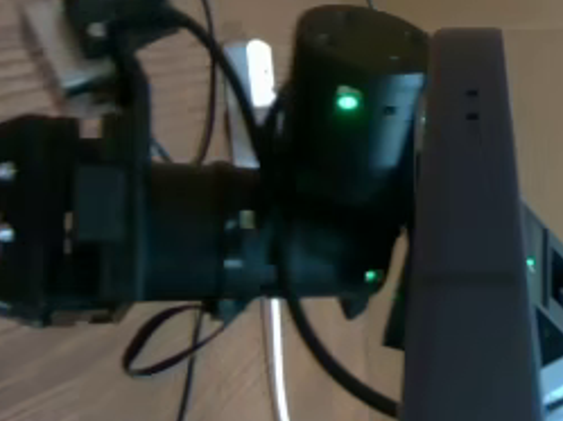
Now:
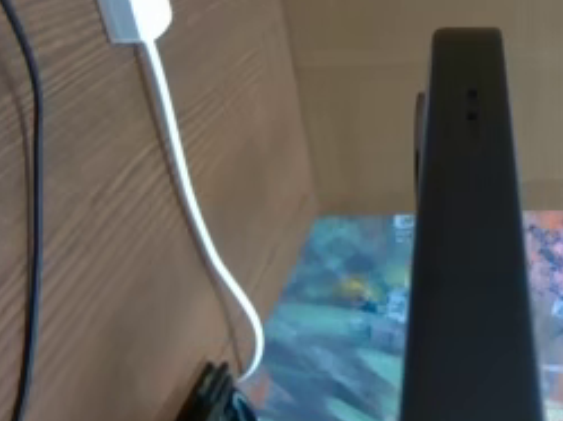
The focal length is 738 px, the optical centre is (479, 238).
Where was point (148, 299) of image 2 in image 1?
out of view
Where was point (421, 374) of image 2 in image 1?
on the gripper
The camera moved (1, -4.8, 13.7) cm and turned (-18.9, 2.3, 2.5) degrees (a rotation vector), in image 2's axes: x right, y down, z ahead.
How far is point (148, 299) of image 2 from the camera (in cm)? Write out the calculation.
In image 1: out of view, so can't triangulate
Depth ≈ 55.0 cm
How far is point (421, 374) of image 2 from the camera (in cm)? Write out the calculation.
In image 1: it moves with the camera, so can't triangulate
Depth ≈ 7.8 cm
